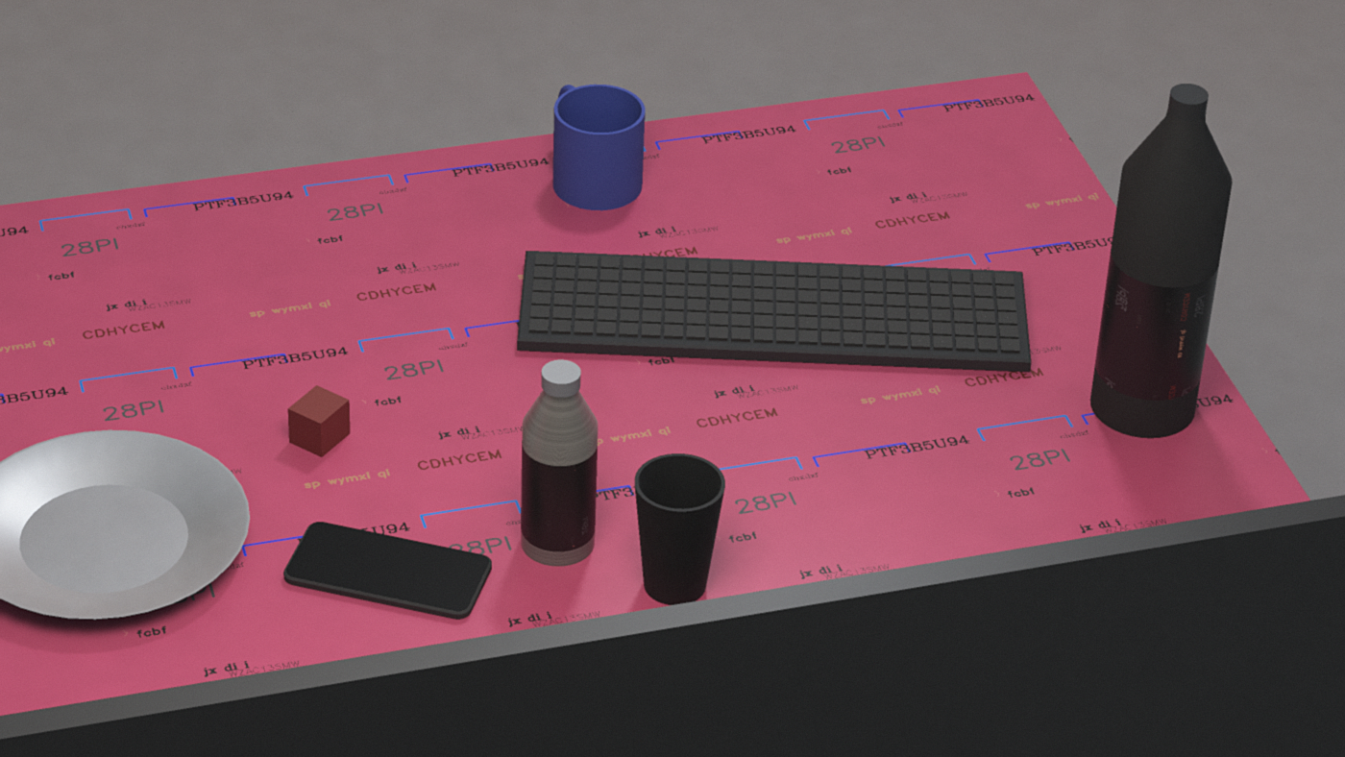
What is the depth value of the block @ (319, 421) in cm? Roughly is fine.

284 cm

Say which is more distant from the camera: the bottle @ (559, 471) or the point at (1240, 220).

the point at (1240, 220)

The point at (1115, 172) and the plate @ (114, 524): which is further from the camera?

the point at (1115, 172)

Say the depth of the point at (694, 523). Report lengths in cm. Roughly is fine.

267 cm

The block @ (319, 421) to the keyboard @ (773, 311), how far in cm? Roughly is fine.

42 cm

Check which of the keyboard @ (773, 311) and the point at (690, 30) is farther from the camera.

the point at (690, 30)

